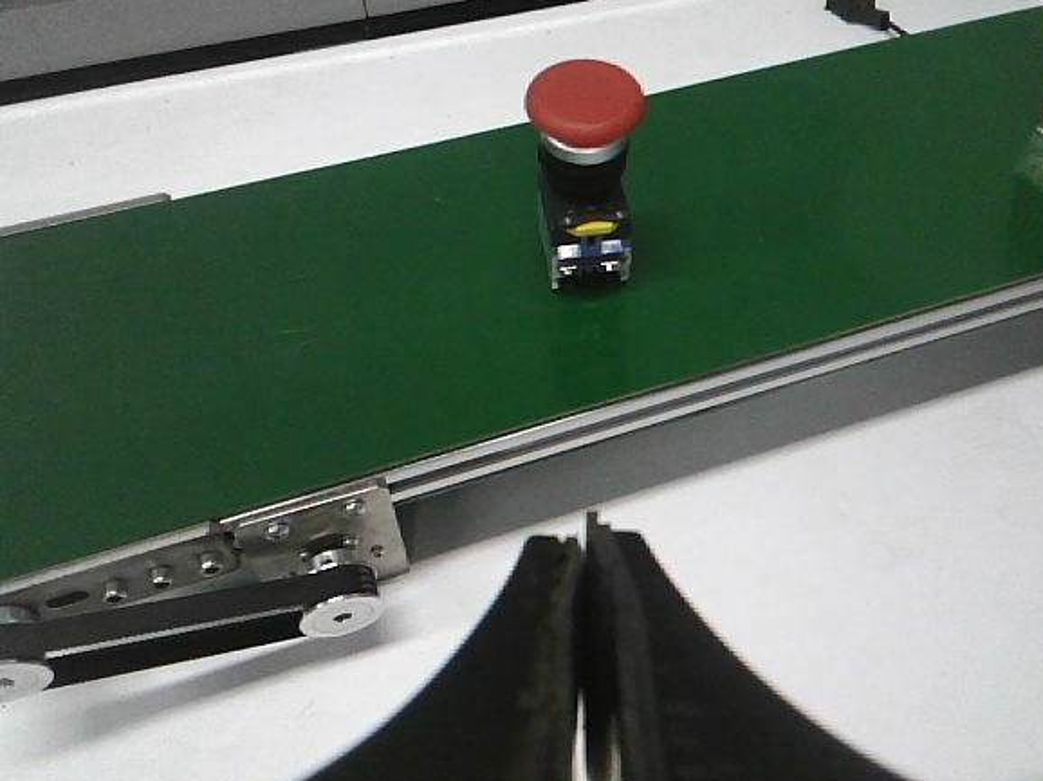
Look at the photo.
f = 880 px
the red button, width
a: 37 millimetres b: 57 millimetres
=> a
